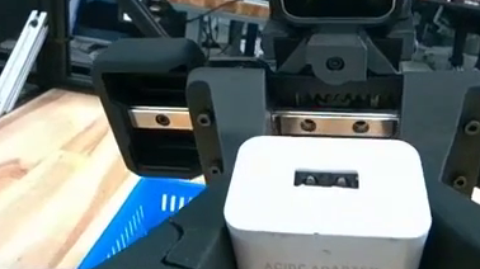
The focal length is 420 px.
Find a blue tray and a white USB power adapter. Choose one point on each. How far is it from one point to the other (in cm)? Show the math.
Blue tray: at (159, 197), depth ≈ 32.8 cm
White USB power adapter: at (329, 217), depth ≈ 7.2 cm
Difference in the image plane ≈ 12.0 cm
Depth difference = 32.8 - 7.2 = 25.6 cm
Total distance = √(difference in the image plane² + depth difference²) = √(12.0² + 25.6²) = 28.3 cm
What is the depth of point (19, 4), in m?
0.558
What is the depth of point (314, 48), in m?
0.148
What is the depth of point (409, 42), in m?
0.147
